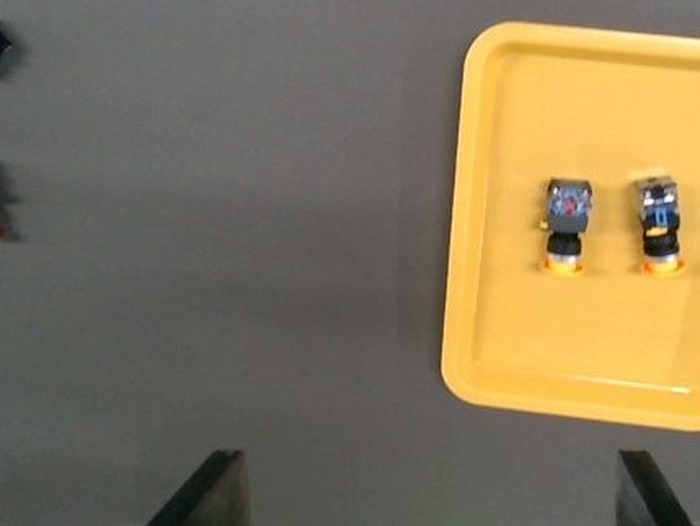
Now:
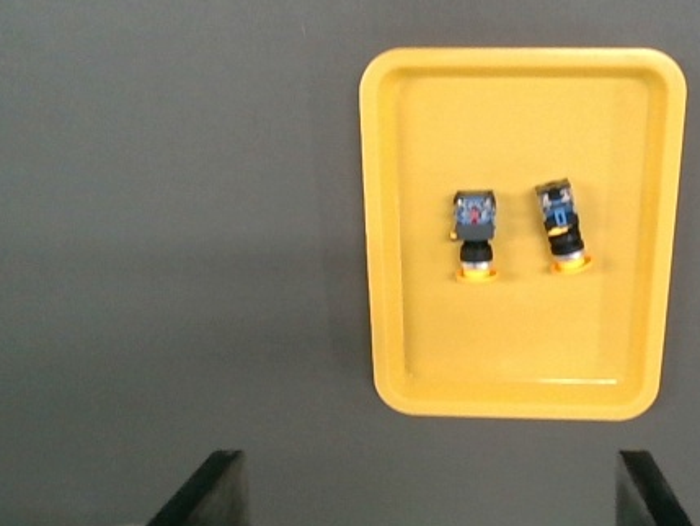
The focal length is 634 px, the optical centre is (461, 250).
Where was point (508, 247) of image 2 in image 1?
[597, 241]
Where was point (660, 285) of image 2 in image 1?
out of view
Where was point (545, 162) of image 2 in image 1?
[647, 156]
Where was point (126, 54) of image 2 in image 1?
[216, 1]
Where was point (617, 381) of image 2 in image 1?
[691, 390]
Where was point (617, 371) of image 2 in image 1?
[692, 381]
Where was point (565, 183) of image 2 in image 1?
[669, 182]
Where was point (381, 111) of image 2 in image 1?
[484, 87]
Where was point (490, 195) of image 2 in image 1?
[587, 186]
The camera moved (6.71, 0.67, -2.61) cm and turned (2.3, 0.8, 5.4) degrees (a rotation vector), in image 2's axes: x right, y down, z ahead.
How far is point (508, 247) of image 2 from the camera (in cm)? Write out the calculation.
Same point in image 1: (597, 241)
Lens distortion: small
Corrected for the turn = (597, 241) rotated by (-2.3, -0.8, -5.4) degrees = (588, 254)
Shift in x = 588 - 508 = 80 px
Pixels from centre = 588 - 461 = 127 px
Depth = (focal length * move right - pixels from centre * move ahead) / shift = (634 * 6.71 - 127 * (-2.61)) / 80 = (4254.14 - (-331.47)) / 80 = 4585.61 / 80 = 57.3 cm
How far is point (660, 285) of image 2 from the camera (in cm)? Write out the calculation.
Same point in image 1: out of view, so can't triangulate
Estimated depth ≈ 55.7 cm
